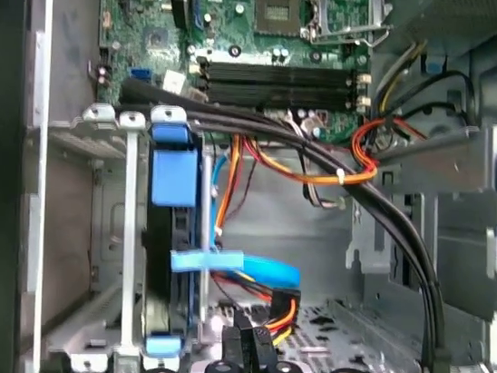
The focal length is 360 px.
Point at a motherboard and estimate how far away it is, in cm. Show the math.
Location: (264, 44)
Opposite edges: (99, 45), (368, 61)
Span in pixels = sqrt((368 - 99)^2 + (61 - 45)^2) = 269 px
Physical span ≈ 24.3 cm
Distance = focal length * physical span / span in pixels = 360 * 24.3 / 269 = 32.5 cm
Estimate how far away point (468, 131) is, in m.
0.20
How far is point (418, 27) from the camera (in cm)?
29.4
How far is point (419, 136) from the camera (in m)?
0.28
